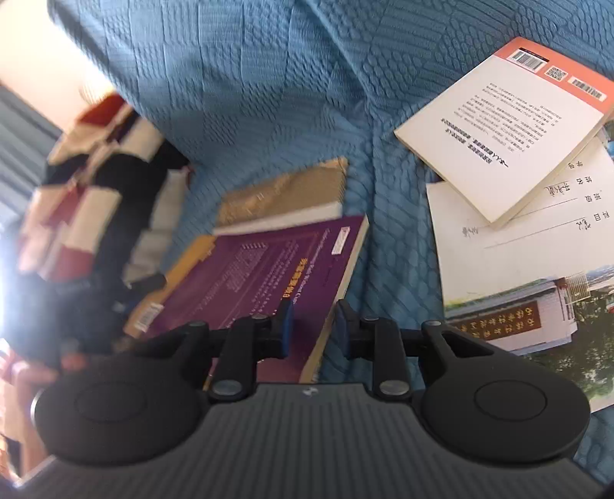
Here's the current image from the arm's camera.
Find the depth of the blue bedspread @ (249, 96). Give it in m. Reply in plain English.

Its depth is about 0.344 meters.

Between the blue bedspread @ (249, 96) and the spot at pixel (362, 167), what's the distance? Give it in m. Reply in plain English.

roughly 0.199 meters

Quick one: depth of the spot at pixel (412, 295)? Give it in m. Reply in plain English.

The spot at pixel (412, 295) sits about 0.181 meters away.

